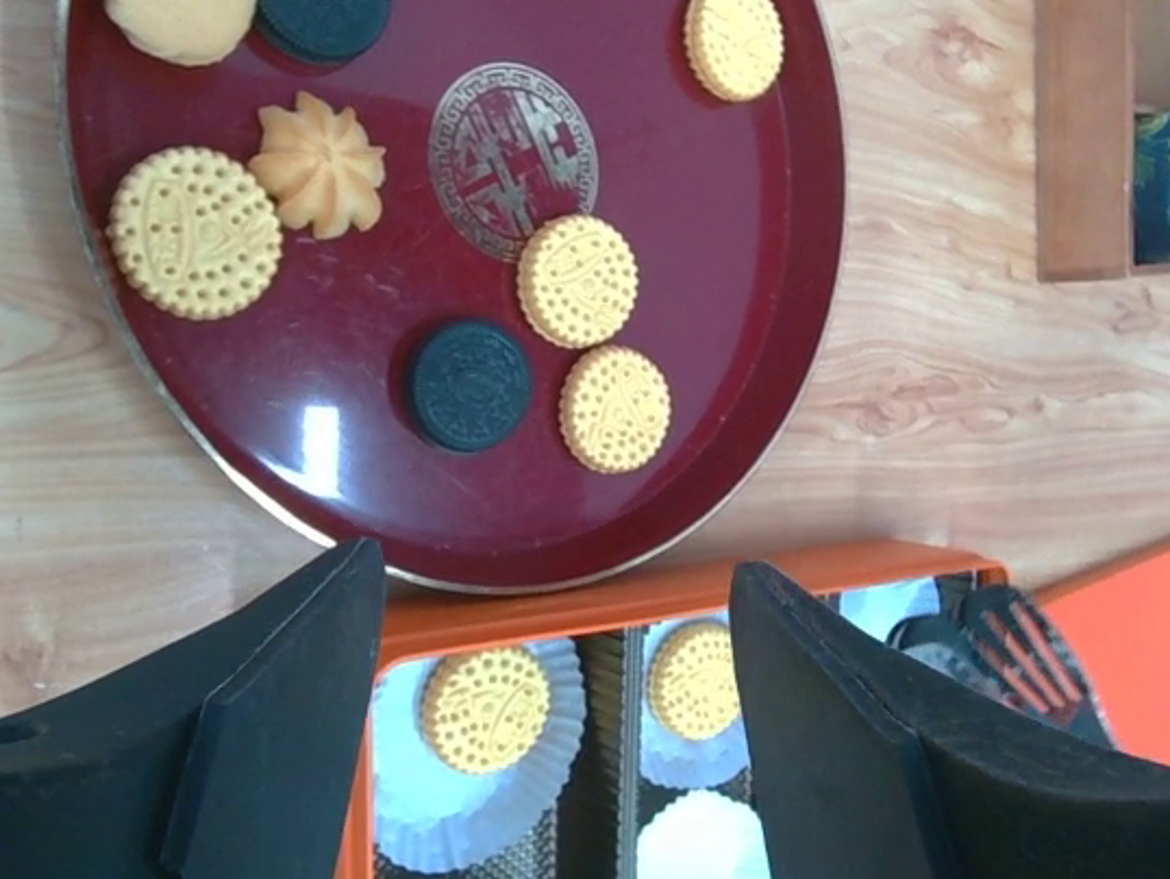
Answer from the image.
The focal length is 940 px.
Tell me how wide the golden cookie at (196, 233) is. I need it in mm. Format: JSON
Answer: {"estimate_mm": 47}
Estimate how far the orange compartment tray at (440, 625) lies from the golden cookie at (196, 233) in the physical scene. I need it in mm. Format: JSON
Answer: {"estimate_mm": 136}
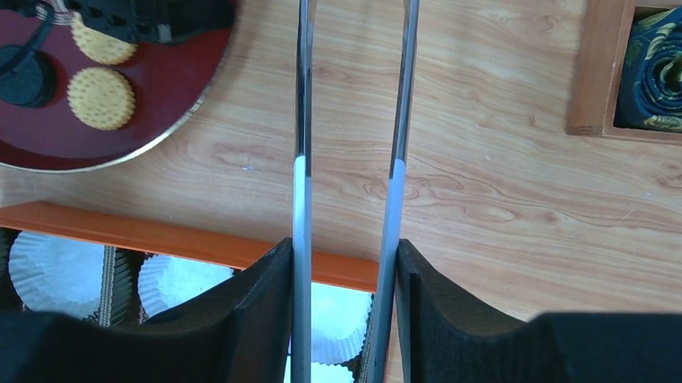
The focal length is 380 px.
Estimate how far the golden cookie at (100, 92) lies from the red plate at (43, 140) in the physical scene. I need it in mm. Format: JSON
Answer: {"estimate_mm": 67}
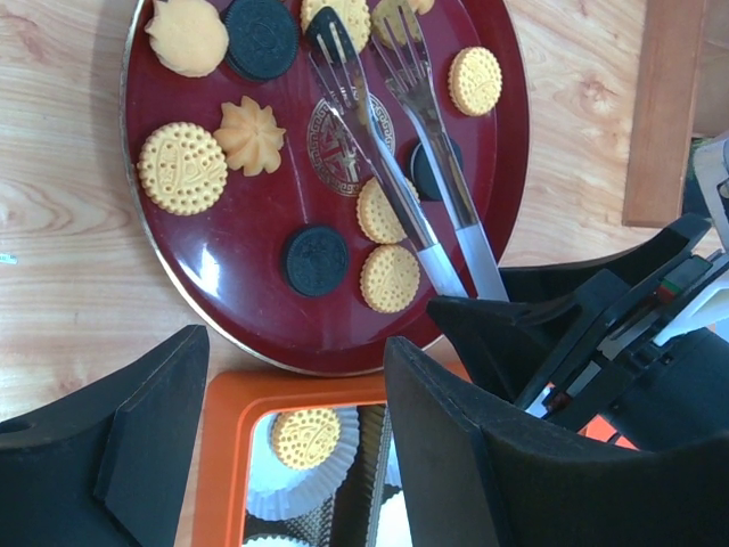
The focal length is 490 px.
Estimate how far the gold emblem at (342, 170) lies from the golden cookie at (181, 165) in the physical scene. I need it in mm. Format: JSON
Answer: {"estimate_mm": 111}
